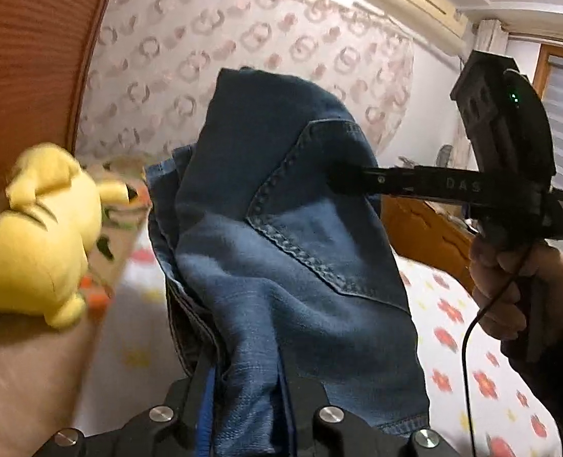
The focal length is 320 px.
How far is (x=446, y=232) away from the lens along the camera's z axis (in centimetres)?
168.6

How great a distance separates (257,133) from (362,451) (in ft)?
0.517

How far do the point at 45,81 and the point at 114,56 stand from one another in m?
1.189

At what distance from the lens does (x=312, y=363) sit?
0.119m

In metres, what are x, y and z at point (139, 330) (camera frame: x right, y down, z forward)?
(-0.114, 0.080, 0.226)

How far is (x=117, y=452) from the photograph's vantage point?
5.0 cm

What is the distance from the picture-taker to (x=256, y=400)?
8.7cm

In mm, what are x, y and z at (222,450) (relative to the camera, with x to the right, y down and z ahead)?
(-16, 64, 74)

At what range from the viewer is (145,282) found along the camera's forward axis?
282 mm

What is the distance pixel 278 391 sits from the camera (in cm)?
9.1

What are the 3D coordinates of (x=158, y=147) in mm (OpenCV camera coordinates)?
(-771, -543, 1888)

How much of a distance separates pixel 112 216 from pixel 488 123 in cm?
84.6

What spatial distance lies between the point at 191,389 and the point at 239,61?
2.033 m

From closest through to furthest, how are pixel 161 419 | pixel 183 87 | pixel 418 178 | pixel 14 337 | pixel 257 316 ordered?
pixel 161 419 → pixel 257 316 → pixel 418 178 → pixel 14 337 → pixel 183 87

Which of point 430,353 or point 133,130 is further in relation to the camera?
point 133,130

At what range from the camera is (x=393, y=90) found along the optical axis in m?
2.021

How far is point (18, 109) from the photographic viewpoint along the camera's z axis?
0.532m

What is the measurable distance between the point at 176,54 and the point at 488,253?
1985 millimetres

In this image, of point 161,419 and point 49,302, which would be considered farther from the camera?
point 49,302

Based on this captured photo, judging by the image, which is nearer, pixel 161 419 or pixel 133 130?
pixel 161 419

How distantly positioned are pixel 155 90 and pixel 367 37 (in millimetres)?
1437

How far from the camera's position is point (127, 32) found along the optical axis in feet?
4.914

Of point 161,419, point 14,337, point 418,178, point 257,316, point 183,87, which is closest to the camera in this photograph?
point 161,419
